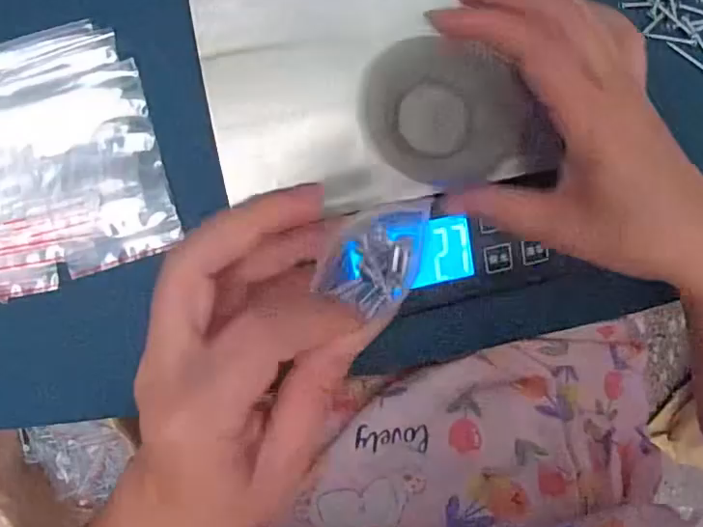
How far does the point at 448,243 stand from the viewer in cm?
29.2

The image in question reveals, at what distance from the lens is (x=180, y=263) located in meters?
0.175

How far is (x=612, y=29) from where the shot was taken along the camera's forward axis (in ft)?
0.712

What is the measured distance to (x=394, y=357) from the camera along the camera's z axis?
0.354 meters

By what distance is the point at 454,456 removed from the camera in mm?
317

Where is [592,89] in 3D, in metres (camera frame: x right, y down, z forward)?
(0.086, -0.062, 0.195)

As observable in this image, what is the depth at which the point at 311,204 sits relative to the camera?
0.621 feet

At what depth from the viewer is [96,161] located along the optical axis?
11.41 inches

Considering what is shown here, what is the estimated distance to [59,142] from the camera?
286 mm

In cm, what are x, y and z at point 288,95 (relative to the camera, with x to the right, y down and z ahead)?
(-2.9, -7.7, 26.3)

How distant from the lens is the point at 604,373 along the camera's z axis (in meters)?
0.365
